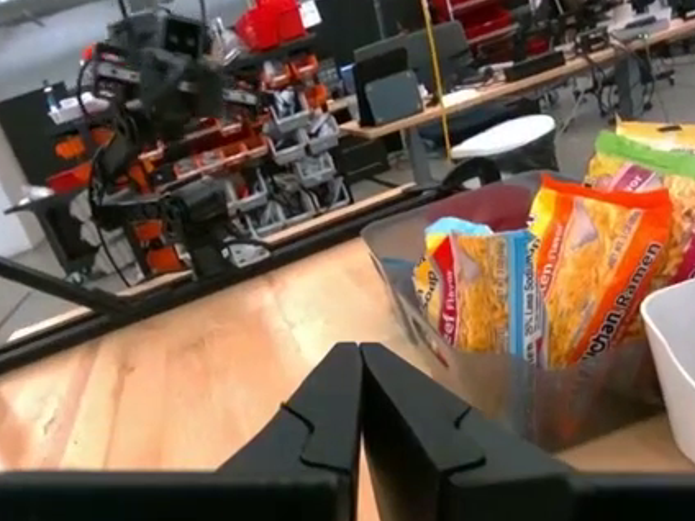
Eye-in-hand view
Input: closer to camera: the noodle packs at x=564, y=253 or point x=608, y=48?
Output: the noodle packs at x=564, y=253
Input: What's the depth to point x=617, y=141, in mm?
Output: 370 mm
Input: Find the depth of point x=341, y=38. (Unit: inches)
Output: 197.1 in
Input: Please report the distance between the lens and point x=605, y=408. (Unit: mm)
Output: 302 mm
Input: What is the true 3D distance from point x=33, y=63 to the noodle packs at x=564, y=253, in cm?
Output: 573.7 cm
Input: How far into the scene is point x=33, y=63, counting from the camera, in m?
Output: 4.789 m
